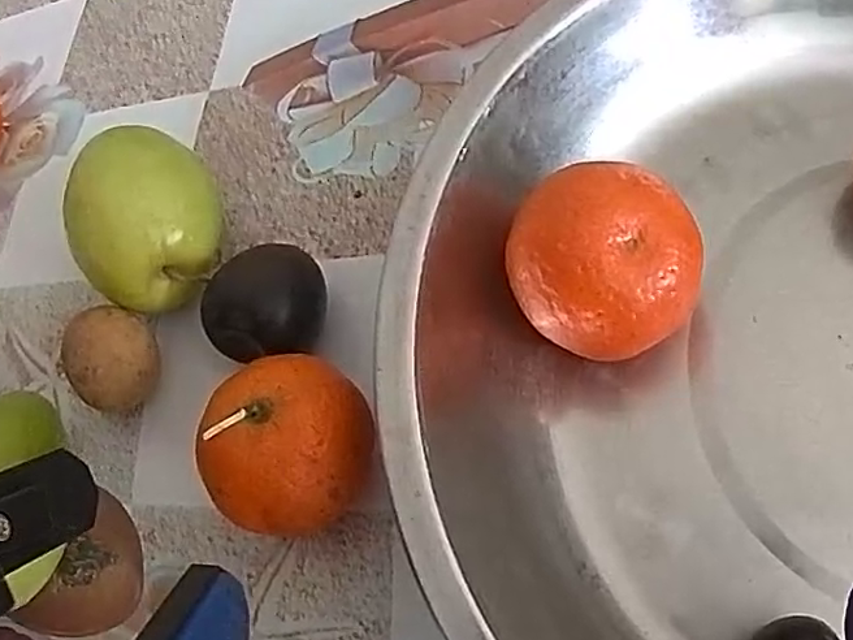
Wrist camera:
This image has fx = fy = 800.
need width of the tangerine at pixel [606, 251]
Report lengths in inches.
about 1.5 inches

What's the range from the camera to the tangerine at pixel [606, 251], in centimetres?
about 14.8 centimetres

